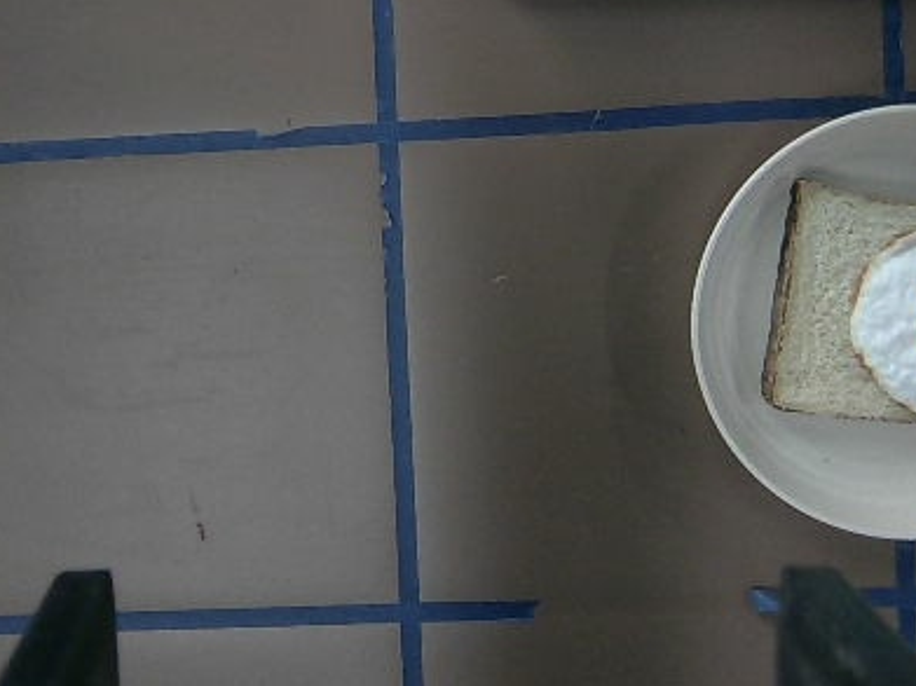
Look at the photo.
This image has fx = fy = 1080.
Operator: Tell me how much farther the gripper must advance to line up with the plate at (875,478). Report lengths in metres.
Robot: 0.343
Operator: To grab the plate at (875,478), do I steer left or right?
Robot: right
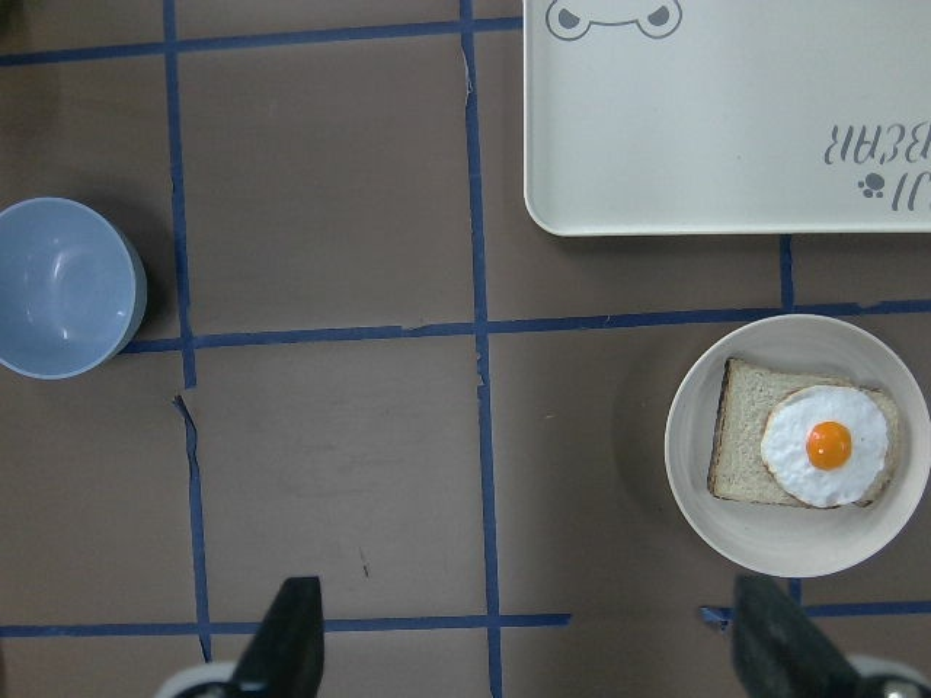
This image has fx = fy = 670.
Operator: Tell me how much farther the gripper must advance to line up with the plate at (780,541). Report lengths in metres.
Robot: 0.353
Operator: To grab the plate at (780,541), do I steer left or right?
Robot: right
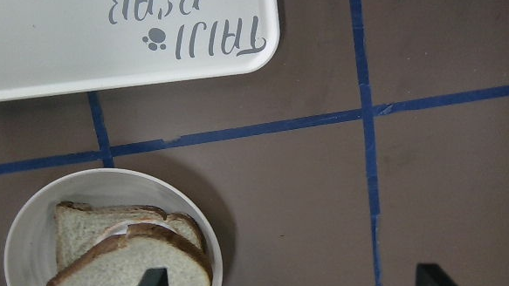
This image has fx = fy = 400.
Operator: Tell me how much farther the gripper must advance to line up with the plate at (29,257). Report lengths in metres.
Robot: 0.217
Operator: To grab the plate at (29,257), do I steer left or right?
Robot: left
